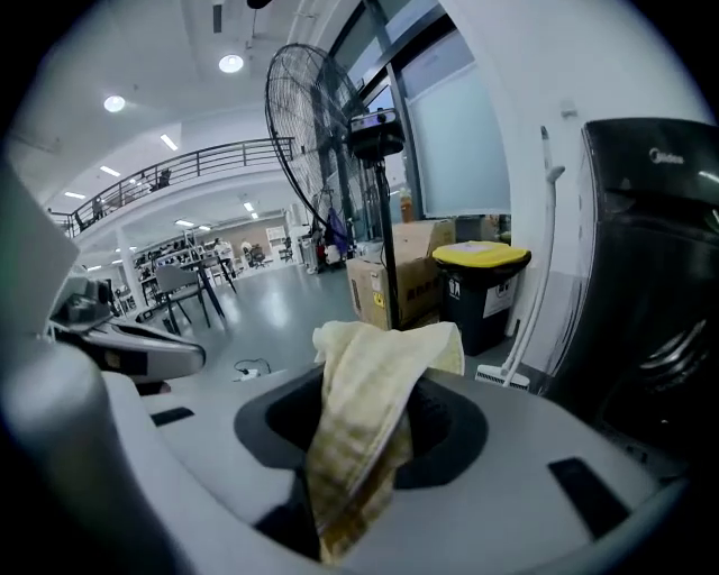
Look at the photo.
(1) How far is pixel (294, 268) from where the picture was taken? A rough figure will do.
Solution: 387 centimeters
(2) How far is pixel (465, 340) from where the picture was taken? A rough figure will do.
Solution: 79 centimeters
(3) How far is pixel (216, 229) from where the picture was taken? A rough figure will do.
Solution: 410 centimeters
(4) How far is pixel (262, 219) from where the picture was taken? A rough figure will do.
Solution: 459 centimeters
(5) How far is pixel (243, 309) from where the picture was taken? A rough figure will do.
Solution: 185 centimeters
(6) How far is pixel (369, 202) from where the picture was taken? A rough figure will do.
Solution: 226 centimeters
